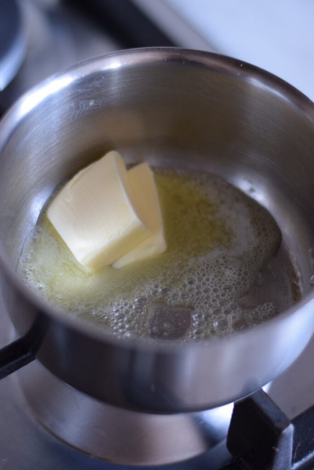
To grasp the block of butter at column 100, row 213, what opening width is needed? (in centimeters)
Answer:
4.8 centimeters
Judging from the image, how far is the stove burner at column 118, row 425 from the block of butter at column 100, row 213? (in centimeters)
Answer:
10.1 centimeters
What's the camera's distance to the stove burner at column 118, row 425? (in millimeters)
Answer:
339 millimeters
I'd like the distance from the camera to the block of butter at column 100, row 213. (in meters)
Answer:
0.386 meters
